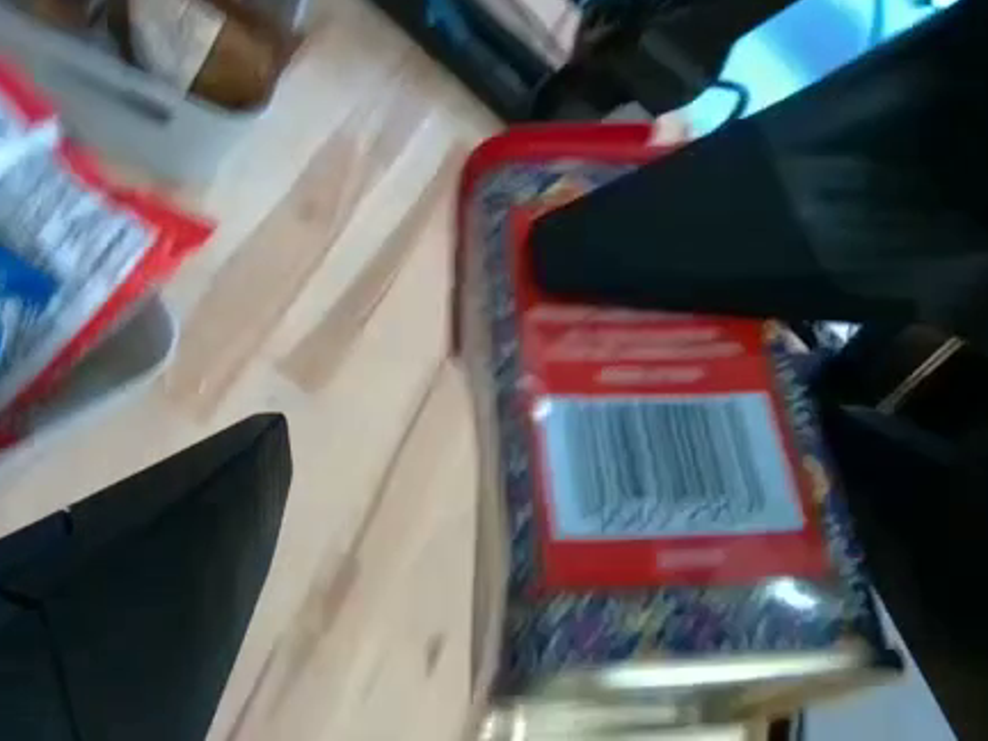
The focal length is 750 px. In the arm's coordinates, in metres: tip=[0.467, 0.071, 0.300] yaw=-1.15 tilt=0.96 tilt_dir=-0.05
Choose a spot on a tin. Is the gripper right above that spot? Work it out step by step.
Tin: at (659, 467)
Spot straight below the gripper: (578, 450)
Error right in the picture ≈ -0.004 m
Error up in the picture ≈ -0.008 m
Picture right, in the arm's axes = (cos(yaw), sin(yaw)) = (cos(-1.15), sin(-1.15)) = (0.408, -0.913)
Picture up, in the arm's axes = (-sin(yaw), cos(yaw)) = (0.913, 0.408)
Move = error right * picture right + error up * picture up = -0.004 * (0.408, -0.913) + (-0.008) * (0.913, 0.408) = (-0.009, 0.000) m
Goal = tip + move = (0.467, 0.071) + (-0.009, 0.000) = (0.458, 0.071) m
Length of the move = sqrt((-0.009)^2 + 0.000^2) = 0.009 m
Lined up (within 0.02 m)? 0.009 < 0.02, so yes
